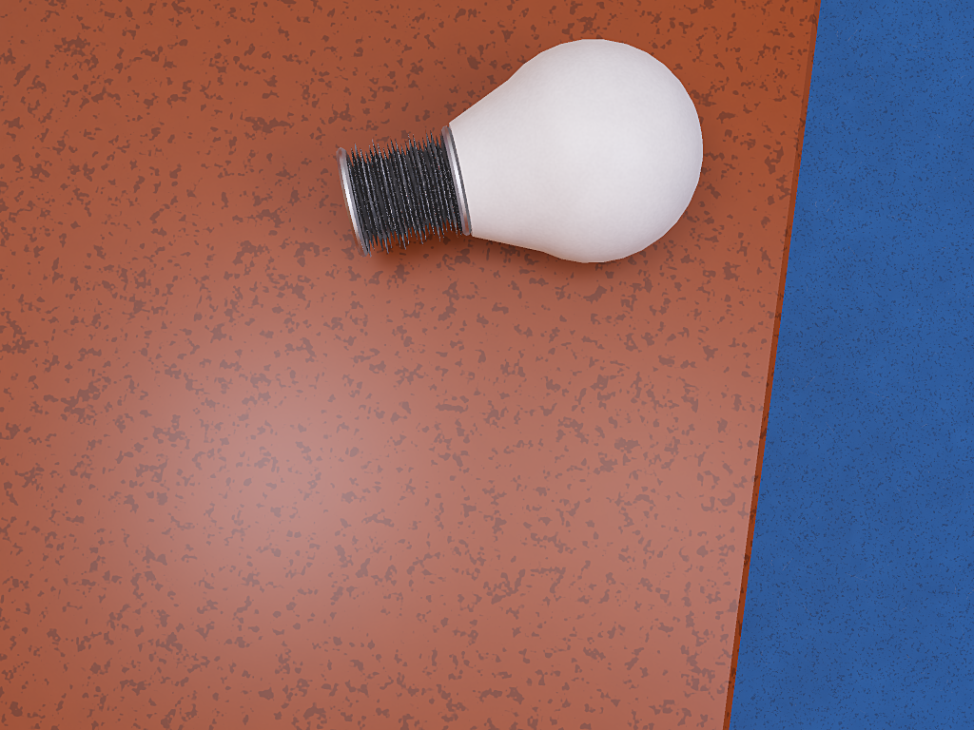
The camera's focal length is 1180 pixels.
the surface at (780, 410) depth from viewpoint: 112.5 cm.
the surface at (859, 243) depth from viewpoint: 114.3 cm.
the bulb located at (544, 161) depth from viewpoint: 24.7 cm.
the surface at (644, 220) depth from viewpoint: 25.3 cm.
